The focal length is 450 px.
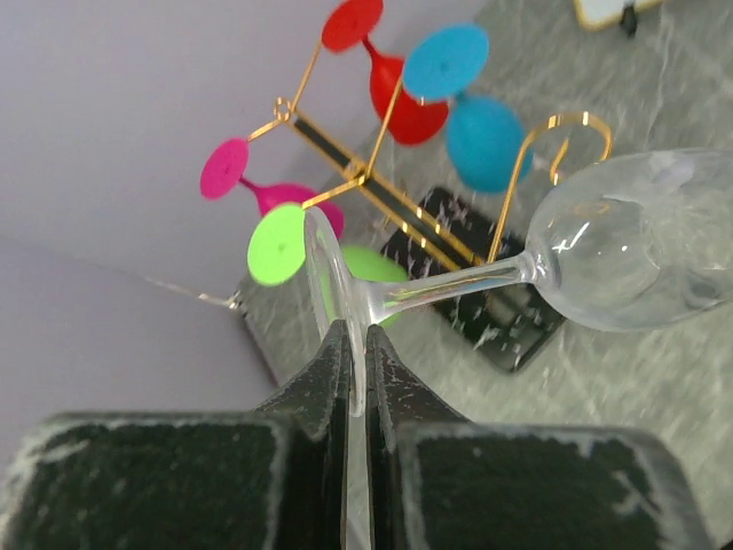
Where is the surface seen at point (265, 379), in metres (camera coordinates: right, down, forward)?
(-0.170, 0.173, 0.760)

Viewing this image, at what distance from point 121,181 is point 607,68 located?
2.209ft

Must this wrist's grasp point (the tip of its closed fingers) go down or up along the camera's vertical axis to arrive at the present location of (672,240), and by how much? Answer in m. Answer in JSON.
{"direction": "up", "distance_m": 0.031}

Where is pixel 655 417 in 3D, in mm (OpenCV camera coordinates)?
(295, 142, 451)

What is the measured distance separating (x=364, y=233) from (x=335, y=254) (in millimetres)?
572

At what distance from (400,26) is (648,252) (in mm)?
660

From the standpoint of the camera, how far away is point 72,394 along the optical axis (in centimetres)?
46.7

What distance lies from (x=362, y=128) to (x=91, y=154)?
417 millimetres

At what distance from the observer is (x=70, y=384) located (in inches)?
18.68

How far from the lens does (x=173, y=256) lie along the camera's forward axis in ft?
2.43

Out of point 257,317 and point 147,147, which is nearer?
point 147,147

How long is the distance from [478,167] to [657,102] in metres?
0.28

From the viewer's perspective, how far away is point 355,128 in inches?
30.35

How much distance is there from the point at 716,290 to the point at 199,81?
0.61 m

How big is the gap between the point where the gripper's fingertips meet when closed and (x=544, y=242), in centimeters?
7.2

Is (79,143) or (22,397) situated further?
(79,143)

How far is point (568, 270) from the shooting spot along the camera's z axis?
16.0 cm

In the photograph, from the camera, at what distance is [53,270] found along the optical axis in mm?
589

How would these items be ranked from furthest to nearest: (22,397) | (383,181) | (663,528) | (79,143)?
(79,143), (22,397), (383,181), (663,528)

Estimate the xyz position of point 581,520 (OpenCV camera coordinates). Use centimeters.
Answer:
(1.4, 1.6, 2.9)

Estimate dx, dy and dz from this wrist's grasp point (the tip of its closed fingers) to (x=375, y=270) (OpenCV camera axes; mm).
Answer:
(9, -26, 312)

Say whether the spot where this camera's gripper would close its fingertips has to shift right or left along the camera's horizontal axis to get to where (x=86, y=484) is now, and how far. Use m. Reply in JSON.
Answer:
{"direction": "left", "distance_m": 0.021}

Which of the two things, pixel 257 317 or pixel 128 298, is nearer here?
pixel 128 298

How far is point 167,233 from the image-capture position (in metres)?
0.71

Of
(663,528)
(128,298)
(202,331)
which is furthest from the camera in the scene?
(202,331)

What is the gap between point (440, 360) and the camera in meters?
0.59

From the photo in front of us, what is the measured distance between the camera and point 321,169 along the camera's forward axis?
790 millimetres
